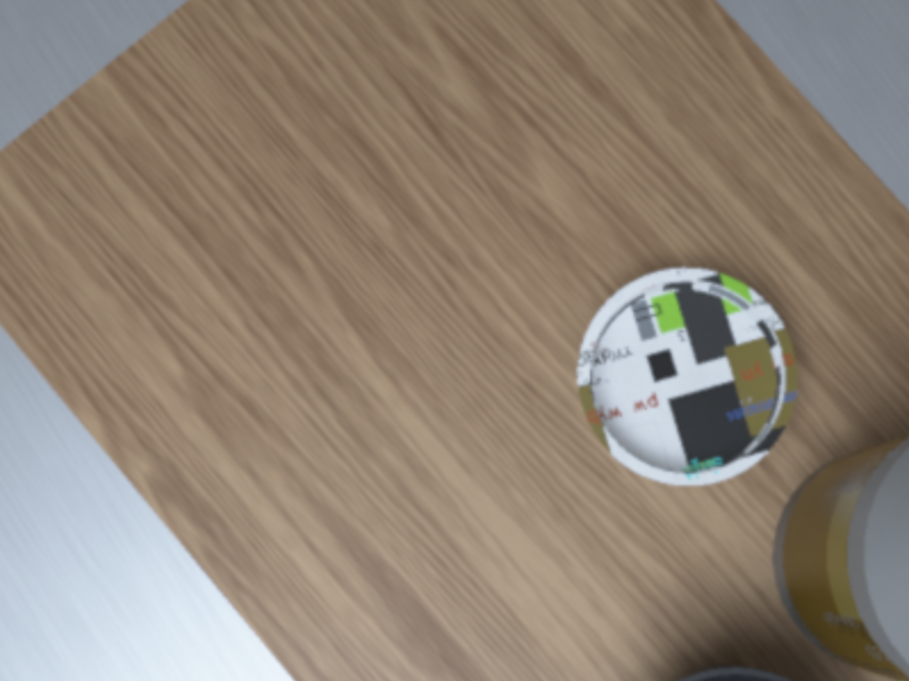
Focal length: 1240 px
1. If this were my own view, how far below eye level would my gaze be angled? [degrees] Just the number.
79
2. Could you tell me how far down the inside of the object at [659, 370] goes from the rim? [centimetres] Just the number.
0.8
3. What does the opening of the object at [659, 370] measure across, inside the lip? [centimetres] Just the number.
5.6
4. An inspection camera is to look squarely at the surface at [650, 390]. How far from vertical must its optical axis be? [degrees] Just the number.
0
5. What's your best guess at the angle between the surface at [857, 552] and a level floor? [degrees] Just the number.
88
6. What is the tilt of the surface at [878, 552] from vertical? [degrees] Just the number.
34
